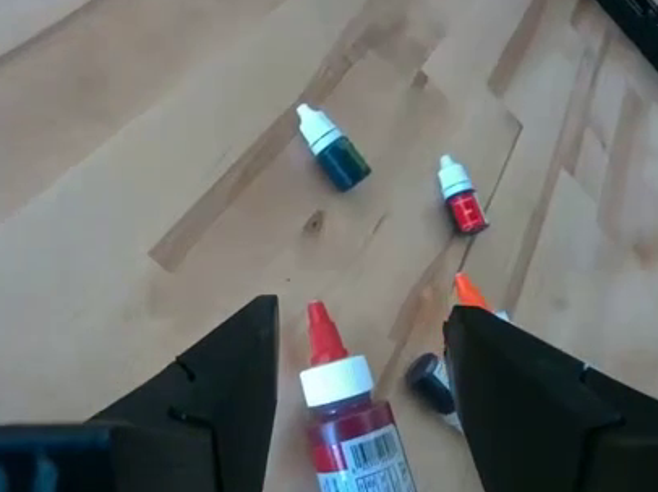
Q1. Could you tell me how far to the left or right the green-bodied bottle seen at (x=333, y=152) is from the fingers? I need it in centimetres.
A1. 0.5 centimeters left

Q2. What is the remaining forward travel for the fingers to reach the red bottle seen at (x=341, y=410)?
Options: 3.9 centimeters | 5.8 centimeters
A2. 5.8 centimeters

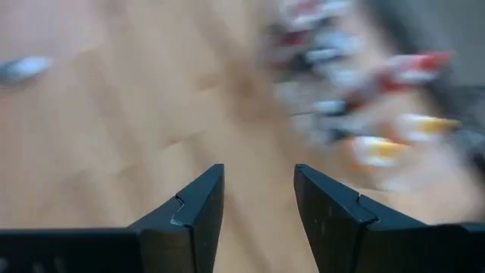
Q3. Could you tell me how far to the left or right the lone bottle seen at (x=23, y=69) is from the fingers?
Options: 26.6 centimeters left | 26.6 centimeters right
A3. 26.6 centimeters left

Q4. What is the remaining forward travel for the fingers to reach the lone bottle seen at (x=23, y=69)?
Options: 13.2 centimeters | 45.0 centimeters | 19.9 centimeters | 29.9 centimeters
A4. 19.9 centimeters

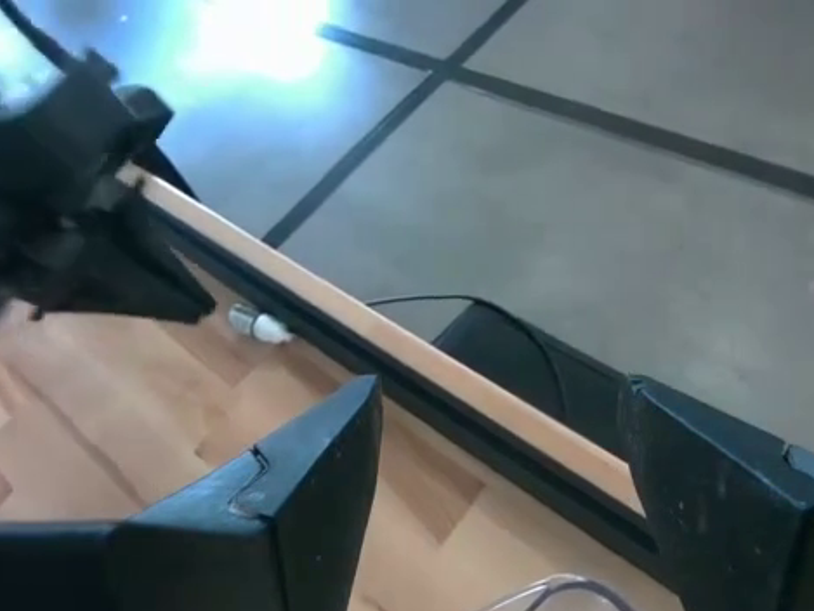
Q5. What is the remaining forward travel for the fingers to reach the black frame rail seen at (x=479, y=417)?
Options: 11.1 centimeters | 17.9 centimeters
A5. 17.9 centimeters

